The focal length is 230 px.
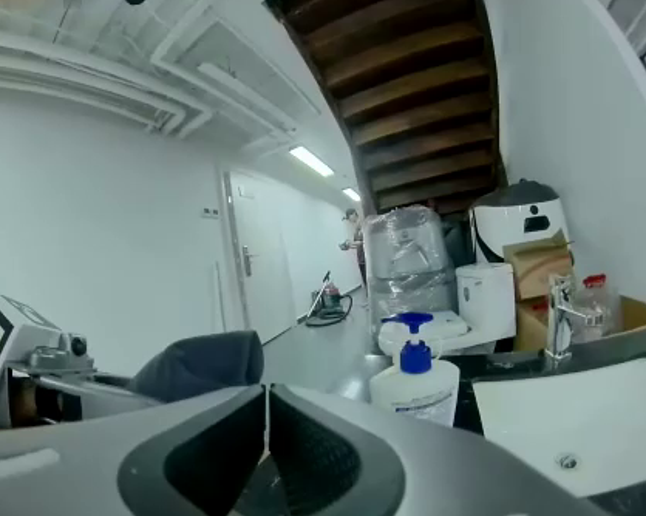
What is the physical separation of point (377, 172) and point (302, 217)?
1638mm

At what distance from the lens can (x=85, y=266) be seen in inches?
40.70

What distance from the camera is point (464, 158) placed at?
2.008 meters

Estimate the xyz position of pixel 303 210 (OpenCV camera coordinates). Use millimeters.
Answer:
(-300, -766, 3761)

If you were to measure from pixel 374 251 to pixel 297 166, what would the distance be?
2795 millimetres

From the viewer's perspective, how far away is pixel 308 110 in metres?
2.388

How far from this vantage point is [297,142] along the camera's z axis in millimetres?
2690

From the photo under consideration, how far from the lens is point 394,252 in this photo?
1517 mm

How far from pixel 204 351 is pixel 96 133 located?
6.992 feet

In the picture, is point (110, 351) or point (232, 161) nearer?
point (110, 351)

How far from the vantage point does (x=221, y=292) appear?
2051 mm

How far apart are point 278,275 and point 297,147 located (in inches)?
63.20

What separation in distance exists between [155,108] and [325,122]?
1877 millimetres

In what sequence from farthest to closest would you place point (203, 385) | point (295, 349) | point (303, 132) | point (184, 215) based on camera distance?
point (303, 132)
point (295, 349)
point (184, 215)
point (203, 385)

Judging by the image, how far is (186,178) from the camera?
6.145 feet

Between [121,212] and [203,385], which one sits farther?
[121,212]

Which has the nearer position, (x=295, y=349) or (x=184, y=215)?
(x=184, y=215)

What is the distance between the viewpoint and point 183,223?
1786 millimetres

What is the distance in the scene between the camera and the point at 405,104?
1.694m

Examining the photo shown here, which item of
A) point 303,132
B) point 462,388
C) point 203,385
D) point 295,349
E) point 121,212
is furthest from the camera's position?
point 303,132

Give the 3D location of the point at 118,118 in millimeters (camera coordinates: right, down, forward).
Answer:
(-1600, -1200, 1300)

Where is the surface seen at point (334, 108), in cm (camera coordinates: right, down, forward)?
(12.7, -116.0, 169.2)

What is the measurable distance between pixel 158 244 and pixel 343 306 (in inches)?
117.03
